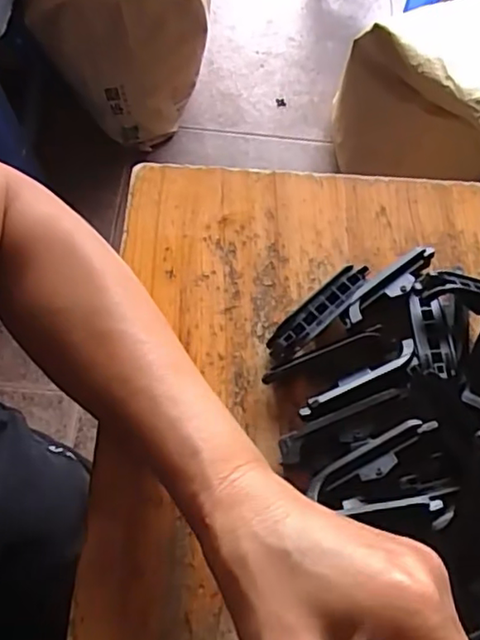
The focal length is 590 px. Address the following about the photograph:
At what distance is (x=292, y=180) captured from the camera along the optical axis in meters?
0.381

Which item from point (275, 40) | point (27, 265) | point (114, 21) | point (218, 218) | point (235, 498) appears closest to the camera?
point (235, 498)

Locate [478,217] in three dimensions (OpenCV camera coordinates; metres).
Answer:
(0.157, -0.069, 0.386)

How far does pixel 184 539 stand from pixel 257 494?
0.290ft

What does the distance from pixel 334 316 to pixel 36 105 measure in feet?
3.382

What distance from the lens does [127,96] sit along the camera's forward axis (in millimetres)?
1113

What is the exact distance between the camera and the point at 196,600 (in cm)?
29.8

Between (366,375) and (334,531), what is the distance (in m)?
0.116

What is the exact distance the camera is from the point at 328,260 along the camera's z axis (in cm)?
36.5

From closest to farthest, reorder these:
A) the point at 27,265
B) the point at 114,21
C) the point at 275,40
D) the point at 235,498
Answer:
the point at 235,498 < the point at 27,265 < the point at 114,21 < the point at 275,40

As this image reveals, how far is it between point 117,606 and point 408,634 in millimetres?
149

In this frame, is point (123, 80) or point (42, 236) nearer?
point (42, 236)

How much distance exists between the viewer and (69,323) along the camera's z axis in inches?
11.19

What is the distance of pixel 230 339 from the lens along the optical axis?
1.120 feet

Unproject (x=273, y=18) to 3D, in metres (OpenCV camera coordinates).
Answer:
(0.085, -0.765, 1.415)

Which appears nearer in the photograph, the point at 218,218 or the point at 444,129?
the point at 218,218

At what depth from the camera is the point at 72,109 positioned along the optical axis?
3.781 feet

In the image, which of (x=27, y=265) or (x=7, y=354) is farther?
(x=7, y=354)

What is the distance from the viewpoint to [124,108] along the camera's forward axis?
1.141 m

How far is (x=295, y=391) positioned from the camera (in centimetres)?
33.6

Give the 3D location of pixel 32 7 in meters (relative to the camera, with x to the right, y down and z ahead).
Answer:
(-0.344, -0.516, 0.915)

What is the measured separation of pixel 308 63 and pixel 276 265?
47.11 inches

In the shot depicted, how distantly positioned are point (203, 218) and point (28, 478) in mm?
209
